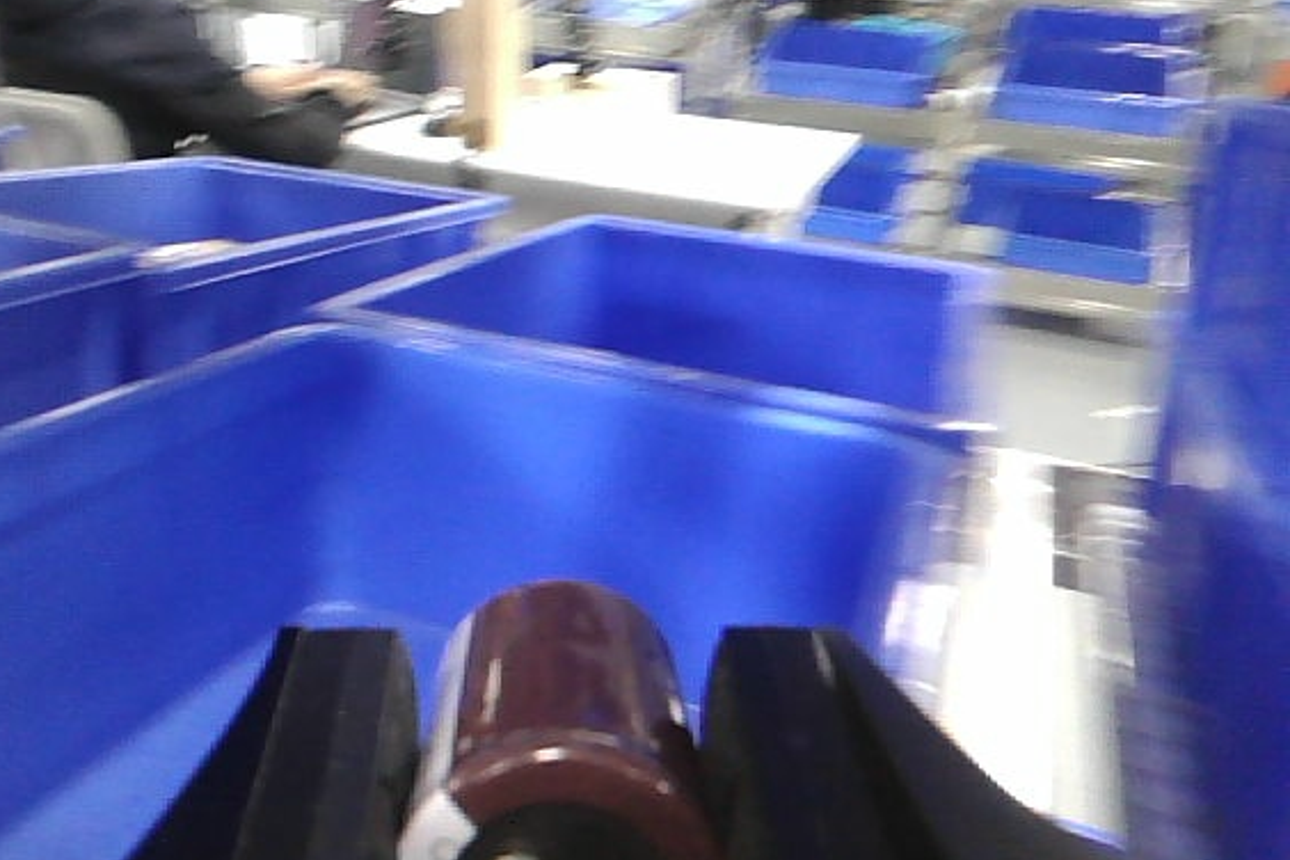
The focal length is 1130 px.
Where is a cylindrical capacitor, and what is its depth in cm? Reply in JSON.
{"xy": [559, 794], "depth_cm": 10.3}
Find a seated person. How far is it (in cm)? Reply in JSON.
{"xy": [124, 28], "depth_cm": 153.9}
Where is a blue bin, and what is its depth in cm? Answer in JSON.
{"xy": [99, 575], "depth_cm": 45.0}
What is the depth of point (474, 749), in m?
0.104
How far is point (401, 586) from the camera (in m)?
0.601
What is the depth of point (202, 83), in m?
1.612
